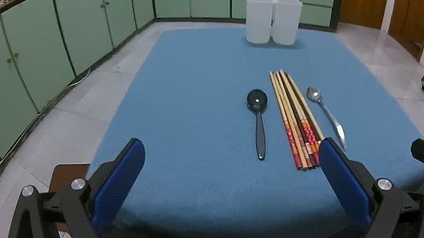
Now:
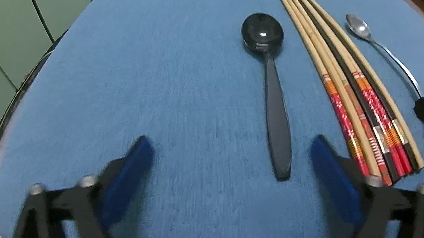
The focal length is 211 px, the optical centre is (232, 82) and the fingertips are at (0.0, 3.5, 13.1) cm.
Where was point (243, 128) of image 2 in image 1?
[242, 141]
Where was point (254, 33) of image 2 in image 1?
[252, 99]
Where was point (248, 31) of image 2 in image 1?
[250, 98]
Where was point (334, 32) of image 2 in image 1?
[297, 97]
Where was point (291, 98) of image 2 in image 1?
[268, 131]
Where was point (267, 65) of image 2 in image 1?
[257, 116]
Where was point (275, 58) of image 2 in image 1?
[262, 113]
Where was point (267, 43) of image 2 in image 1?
[259, 105]
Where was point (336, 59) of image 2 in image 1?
[293, 112]
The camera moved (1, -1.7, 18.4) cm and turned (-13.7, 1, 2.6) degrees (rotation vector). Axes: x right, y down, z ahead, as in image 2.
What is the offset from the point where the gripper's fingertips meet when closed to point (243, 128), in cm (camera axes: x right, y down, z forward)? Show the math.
Match in image 1: (242, 141)
Lens distortion: small
Without the rotation = (242, 141) rotated by (13.7, -1, -2.6) degrees = (239, 89)
Parallax in y = 89 - 128 = -39 px
Pixels from centre = 89 - 82 = 7 px
Depth = (focal length × move down - pixels from centre × move ahead) / parallax = (211 × (-1.7) - 7 × 18.4) / (-39) = (-358.7 - 128.8) / (-39) = -487.5 / (-39) = 12.5 cm
Right of the camera = (x - centre x) × depth / focal length = (243 - 232) × 12.5 / 211 = 0.7 cm
Down from the camera = (y - centre y) × depth / focal length = (128 - 82) × 12.5 / 211 = 2.7 cm
From the fingertips = (right, down, depth) - fingertips = (0.7, 2.7, 12.5) - (0.0, 3.5, 13.1) = (0.7, -0.8, -0.6) cm
Between the fingers? yes
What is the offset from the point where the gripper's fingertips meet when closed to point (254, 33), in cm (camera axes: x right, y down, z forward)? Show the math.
Match in image 1: (252, 99)
Lens distortion: too large to triangulate
Depth by eye ≈ 17.2 cm
Right of the camera ≈ 1.9 cm
Down from the camera ≈ -4.1 cm
From the fingertips = (right, down, depth) - fingertips = (1.9, -4.1, 17.2) - (0.0, 3.5, 13.1) = (1.9, -7.6, 4.1) cm
Between the fingers? no
